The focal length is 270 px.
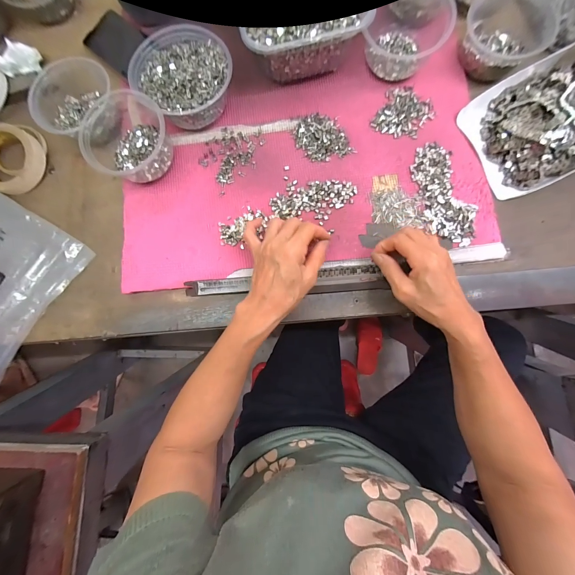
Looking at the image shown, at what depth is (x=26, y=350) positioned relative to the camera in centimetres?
102.7

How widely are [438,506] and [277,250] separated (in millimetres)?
304

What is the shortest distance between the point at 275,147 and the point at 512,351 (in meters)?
0.55

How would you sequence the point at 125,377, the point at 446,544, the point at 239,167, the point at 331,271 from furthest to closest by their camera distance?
the point at 125,377 → the point at 239,167 → the point at 331,271 → the point at 446,544

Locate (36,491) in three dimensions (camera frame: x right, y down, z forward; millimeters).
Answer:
(-357, 290, 379)

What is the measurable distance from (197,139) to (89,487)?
0.56 metres

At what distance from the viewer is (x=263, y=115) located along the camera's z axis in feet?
1.35

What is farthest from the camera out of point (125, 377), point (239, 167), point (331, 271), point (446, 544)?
point (125, 377)

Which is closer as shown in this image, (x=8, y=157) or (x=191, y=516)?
(x=191, y=516)

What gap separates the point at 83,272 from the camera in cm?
38.9

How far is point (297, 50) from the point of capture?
0.35 meters

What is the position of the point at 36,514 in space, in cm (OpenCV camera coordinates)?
(-35.4, 32.1, 37.6)

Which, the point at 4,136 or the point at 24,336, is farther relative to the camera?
the point at 4,136

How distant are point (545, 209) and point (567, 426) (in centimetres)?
35.7

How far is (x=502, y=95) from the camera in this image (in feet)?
1.22

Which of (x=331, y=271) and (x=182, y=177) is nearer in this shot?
(x=331, y=271)

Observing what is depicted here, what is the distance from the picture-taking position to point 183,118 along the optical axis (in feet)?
1.21

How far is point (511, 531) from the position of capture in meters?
0.27

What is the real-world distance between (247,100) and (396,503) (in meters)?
0.55

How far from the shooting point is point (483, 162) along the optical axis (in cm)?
38.1

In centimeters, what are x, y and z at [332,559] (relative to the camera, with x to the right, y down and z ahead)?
(3.5, 20.9, 20.5)

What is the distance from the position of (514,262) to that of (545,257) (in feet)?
0.13

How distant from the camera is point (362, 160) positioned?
387 mm
